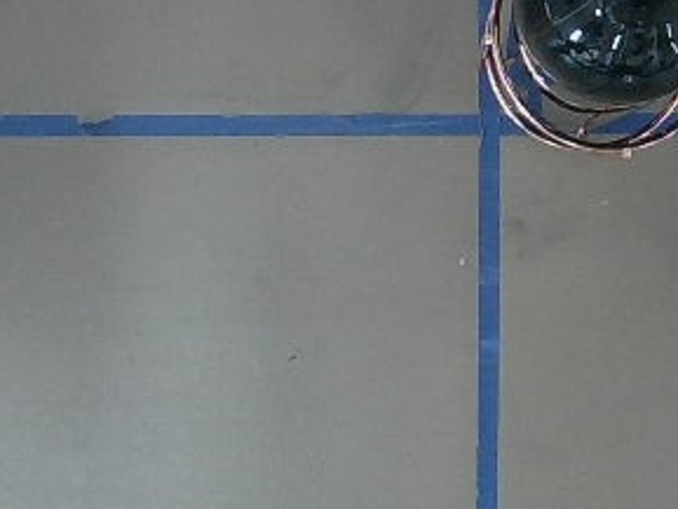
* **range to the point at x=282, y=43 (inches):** 19.9
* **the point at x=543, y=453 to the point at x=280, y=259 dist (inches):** 6.1
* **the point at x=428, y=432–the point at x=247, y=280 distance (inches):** 4.4
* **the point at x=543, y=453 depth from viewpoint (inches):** 20.2
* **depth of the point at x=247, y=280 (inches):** 20.4
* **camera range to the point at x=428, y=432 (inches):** 20.4
